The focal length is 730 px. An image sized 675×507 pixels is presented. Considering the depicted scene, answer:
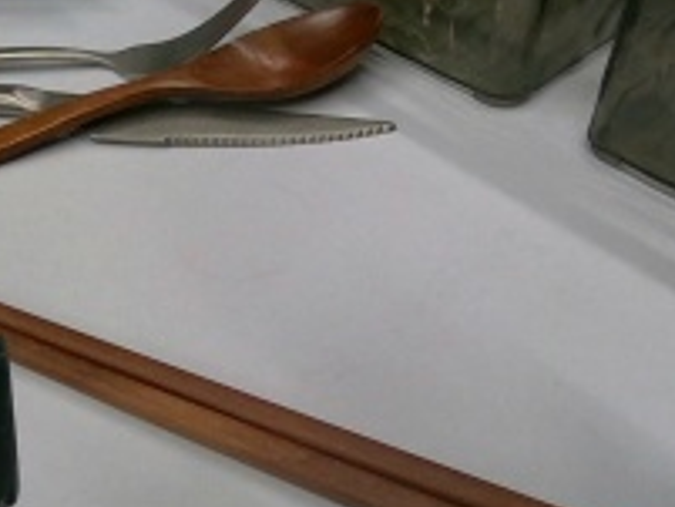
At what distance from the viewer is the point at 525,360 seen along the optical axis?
0.170 meters

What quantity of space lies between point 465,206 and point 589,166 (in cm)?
4.1

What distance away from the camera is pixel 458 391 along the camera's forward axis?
6.47 inches

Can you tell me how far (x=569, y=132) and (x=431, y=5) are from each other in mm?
59

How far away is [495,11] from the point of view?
22.3cm

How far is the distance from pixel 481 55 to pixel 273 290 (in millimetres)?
104

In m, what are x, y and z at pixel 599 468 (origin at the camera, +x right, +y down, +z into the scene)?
(0.054, 0.044, 0.150)

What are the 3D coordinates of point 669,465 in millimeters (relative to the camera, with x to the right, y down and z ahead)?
(68, 43, 151)

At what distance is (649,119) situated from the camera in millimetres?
204

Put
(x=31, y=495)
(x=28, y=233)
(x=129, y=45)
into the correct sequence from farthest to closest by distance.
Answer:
1. (x=129, y=45)
2. (x=28, y=233)
3. (x=31, y=495)

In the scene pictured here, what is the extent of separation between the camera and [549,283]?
18.7cm

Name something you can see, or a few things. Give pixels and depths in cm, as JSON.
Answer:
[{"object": "wooden chopsticks", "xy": [216, 418], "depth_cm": 15.5}]

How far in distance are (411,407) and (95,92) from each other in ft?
0.485

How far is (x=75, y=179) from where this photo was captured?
0.726ft

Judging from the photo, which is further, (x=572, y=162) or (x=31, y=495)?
(x=572, y=162)

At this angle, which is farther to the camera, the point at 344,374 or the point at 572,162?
the point at 572,162

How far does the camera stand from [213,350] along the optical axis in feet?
0.571

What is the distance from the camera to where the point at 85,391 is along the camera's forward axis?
16.4cm
